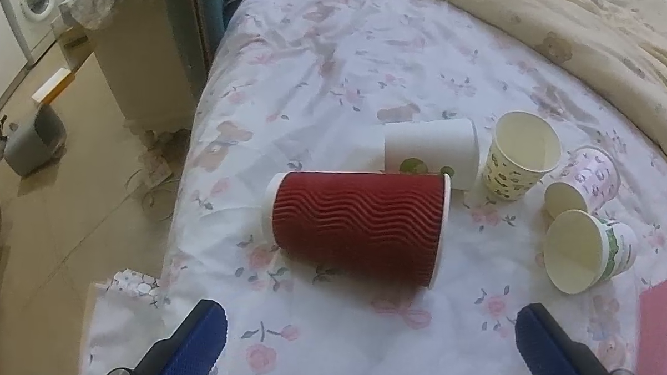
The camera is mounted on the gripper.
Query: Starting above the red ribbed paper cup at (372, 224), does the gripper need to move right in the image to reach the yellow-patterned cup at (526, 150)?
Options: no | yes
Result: yes
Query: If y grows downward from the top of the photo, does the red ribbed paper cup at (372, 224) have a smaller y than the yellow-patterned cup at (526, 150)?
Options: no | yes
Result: no
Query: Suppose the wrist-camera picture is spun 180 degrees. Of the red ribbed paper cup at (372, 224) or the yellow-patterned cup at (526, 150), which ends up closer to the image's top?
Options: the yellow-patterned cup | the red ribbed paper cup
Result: the red ribbed paper cup
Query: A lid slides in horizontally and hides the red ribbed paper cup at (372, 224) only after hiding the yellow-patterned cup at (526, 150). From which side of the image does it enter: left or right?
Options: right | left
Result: right
